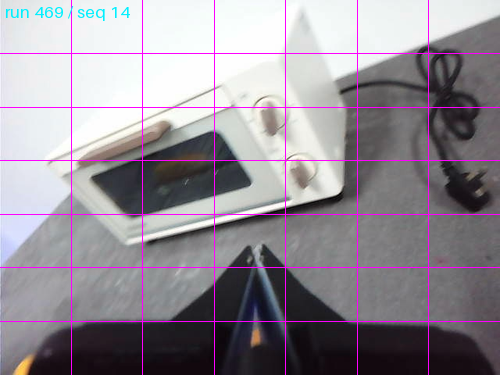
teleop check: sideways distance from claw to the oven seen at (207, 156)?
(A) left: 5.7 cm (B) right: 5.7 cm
(A)
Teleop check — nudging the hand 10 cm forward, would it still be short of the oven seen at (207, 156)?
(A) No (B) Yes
(B)
